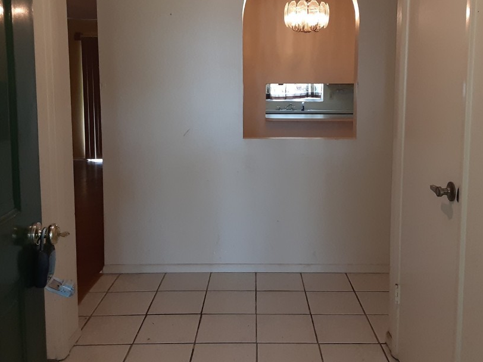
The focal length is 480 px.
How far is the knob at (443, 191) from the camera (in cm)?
165.3
